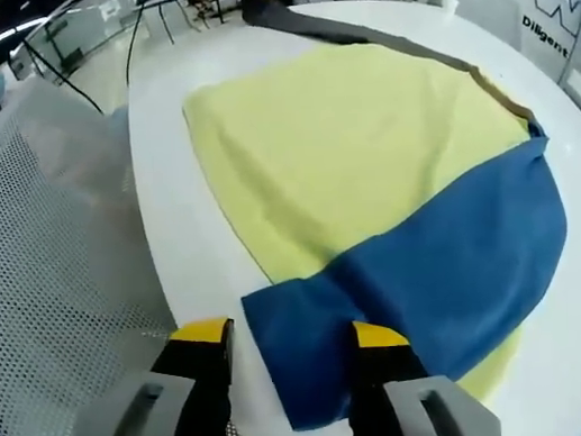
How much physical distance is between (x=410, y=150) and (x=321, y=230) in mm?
105

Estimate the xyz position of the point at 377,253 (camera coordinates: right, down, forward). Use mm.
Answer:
(50, 21, 131)

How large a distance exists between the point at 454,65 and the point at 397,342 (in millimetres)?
375

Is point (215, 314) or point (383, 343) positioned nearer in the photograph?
point (383, 343)

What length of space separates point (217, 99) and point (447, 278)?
26.4 centimetres

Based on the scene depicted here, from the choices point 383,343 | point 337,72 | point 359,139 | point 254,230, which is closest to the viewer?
point 383,343

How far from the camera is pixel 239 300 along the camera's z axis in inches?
5.26

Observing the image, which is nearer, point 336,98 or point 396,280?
point 396,280

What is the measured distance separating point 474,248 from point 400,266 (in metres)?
0.056

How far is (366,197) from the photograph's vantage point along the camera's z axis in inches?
6.15

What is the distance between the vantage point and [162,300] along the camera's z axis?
139mm

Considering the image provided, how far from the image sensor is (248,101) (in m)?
0.218

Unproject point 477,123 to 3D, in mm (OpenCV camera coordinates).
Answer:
(192, -96, 173)

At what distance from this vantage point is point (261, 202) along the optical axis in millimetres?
161

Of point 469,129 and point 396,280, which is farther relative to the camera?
point 469,129

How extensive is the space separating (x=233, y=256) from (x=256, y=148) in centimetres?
9.1

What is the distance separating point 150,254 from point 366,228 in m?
0.157

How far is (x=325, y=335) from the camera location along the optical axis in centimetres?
11.6

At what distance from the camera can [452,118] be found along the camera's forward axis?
0.581 ft

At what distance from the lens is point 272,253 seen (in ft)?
0.475

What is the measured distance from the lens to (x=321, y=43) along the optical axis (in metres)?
0.285

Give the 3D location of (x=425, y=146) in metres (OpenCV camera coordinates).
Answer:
(0.116, -0.060, 0.174)

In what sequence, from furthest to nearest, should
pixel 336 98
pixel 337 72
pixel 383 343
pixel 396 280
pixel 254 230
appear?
pixel 337 72
pixel 336 98
pixel 254 230
pixel 396 280
pixel 383 343
